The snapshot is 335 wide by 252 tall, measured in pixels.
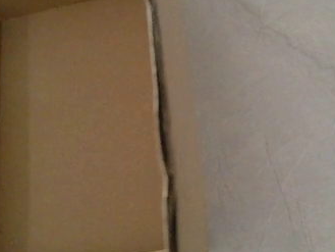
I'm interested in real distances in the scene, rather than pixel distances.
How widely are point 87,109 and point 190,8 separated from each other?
104 millimetres

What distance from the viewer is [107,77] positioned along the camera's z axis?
291 mm

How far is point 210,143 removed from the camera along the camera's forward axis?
257 mm

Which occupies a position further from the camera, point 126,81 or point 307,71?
point 126,81

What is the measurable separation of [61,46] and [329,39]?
0.193 metres

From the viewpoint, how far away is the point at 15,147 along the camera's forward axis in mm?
294

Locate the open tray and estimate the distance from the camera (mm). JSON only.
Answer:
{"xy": [67, 114], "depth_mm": 290}

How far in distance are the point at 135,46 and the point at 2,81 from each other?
108 millimetres

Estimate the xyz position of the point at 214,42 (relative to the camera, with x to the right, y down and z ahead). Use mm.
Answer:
(33, -58, 278)

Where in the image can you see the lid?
(176, 145)

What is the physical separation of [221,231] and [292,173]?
0.183ft

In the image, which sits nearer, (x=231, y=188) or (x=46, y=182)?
(x=231, y=188)

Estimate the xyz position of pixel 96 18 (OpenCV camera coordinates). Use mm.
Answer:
(-53, -81, 308)

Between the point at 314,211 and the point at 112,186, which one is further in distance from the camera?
the point at 112,186

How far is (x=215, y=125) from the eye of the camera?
0.260m

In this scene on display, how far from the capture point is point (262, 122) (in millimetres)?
252

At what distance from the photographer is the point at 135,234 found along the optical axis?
25.1 centimetres

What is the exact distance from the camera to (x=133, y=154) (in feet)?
0.878

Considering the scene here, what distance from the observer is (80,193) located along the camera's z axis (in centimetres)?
27.0
